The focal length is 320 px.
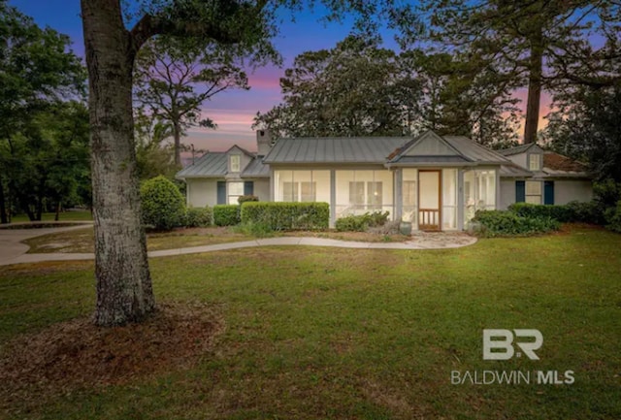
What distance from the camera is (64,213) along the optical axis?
1529 inches

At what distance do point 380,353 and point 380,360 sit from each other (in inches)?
6.0

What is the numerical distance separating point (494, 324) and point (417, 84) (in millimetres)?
26265

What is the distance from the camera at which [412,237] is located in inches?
476

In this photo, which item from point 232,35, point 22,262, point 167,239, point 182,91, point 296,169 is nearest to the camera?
point 232,35

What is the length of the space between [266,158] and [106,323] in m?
11.9

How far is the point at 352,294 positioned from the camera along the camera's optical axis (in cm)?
566

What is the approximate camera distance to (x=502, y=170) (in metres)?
16.1

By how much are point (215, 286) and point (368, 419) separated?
4349mm

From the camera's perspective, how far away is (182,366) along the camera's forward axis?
10.9ft

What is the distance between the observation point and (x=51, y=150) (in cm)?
2023

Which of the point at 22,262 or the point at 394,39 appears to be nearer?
the point at 394,39

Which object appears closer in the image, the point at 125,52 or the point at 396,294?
the point at 125,52

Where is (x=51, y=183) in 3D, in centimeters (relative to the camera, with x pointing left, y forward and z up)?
(1646, 2028, 167)

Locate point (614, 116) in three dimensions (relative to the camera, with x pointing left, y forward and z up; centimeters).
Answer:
(-1233, 1291, 377)

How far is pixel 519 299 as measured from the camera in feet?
17.5

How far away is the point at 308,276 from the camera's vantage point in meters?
6.82

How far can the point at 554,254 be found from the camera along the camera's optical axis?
8844 millimetres

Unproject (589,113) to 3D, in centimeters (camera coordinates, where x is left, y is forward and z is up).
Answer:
(-1204, 1375, 414)

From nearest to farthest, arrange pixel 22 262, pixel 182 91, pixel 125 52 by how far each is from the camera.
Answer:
pixel 125 52
pixel 22 262
pixel 182 91

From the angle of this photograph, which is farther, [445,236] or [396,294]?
[445,236]

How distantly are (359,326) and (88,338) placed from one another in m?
3.30

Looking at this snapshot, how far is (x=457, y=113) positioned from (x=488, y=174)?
26.4 ft
